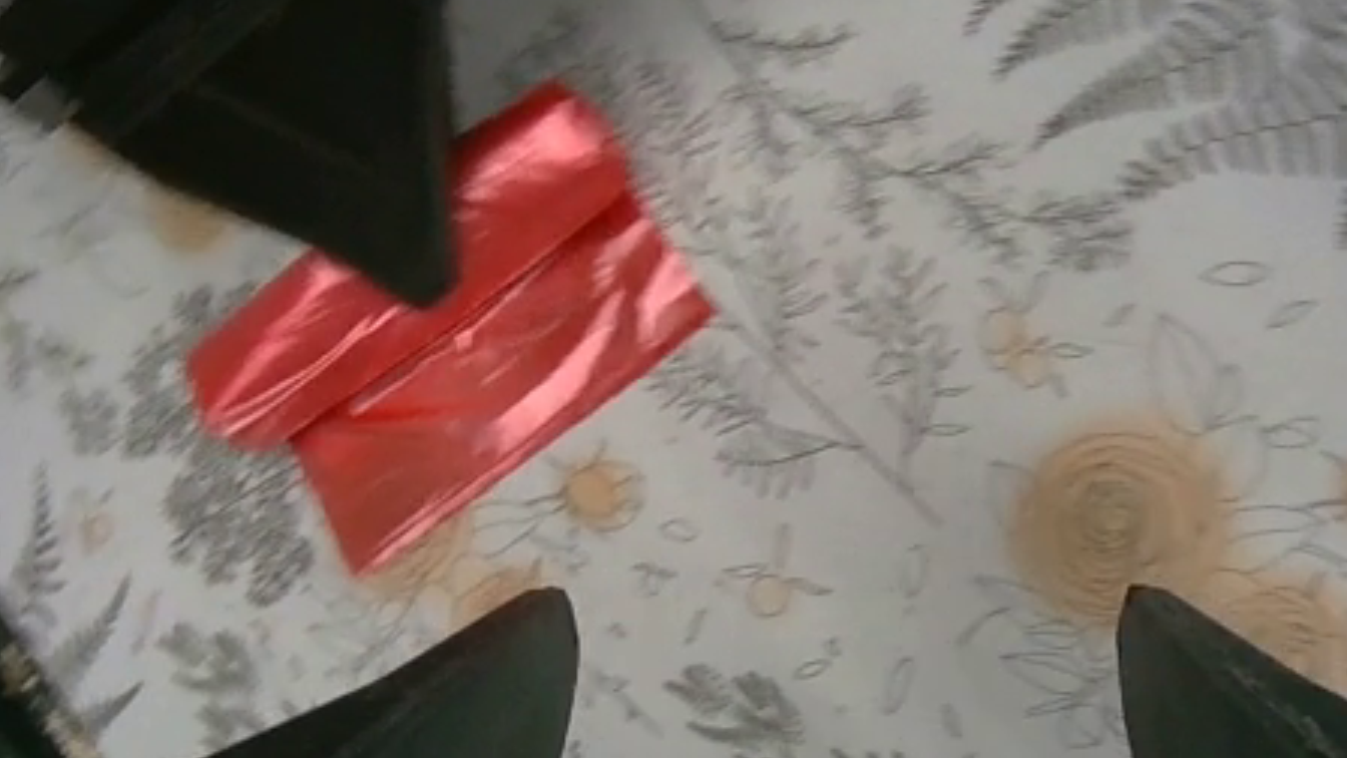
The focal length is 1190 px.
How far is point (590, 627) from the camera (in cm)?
27.4
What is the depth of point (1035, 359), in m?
0.252
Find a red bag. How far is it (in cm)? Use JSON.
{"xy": [410, 407], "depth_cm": 28.4}
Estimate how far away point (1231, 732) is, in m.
0.109
